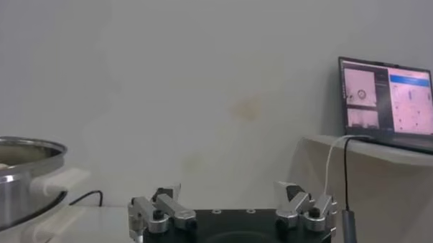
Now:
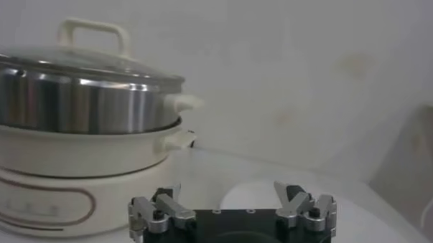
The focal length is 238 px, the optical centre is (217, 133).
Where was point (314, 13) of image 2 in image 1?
[206, 67]
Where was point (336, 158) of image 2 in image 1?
[244, 193]
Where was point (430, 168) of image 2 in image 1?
[317, 189]
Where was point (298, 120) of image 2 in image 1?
[205, 163]
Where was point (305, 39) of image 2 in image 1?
[201, 90]
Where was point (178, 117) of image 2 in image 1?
[61, 192]
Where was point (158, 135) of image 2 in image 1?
[25, 226]
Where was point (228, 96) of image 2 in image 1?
[134, 148]
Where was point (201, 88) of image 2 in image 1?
[104, 143]
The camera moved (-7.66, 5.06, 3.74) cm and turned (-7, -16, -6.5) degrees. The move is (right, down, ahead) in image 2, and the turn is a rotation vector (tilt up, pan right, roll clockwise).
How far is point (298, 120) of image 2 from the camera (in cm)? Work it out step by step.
Match in image 1: (205, 163)
Lens distortion: small
Without the rotation = (205, 163) rotated by (7, 16, 6.5) degrees = (270, 136)
Shift in x = 270 - 298 = -28 px
Pixels from centre = 270 - 217 = 53 px
Depth = (focal length × move right - pixels from centre × move ahead) / shift = (238 × (-7.66) - 53 × 3.74) / (-28) = (-1823.08 - 198.22) / (-28) = -2021.3 / (-28) = 72.2 cm
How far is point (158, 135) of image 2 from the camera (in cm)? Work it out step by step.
Match in image 1: (25, 226)
Lens distortion: small
Without the rotation = (25, 226) rotated by (7, 16, 6.5) degrees = (115, 168)
Shift in x = 115 - 158 = -43 px
Pixels from centre = 115 - 217 = -102 px
Depth = (focal length × move right - pixels from centre × move ahead) / shift = (238 × (-7.66) - (-102) × 3.74) / (-43) = (-1823.08 - (-381.48)) / (-43) = -1441.6 / (-43) = 33.5 cm
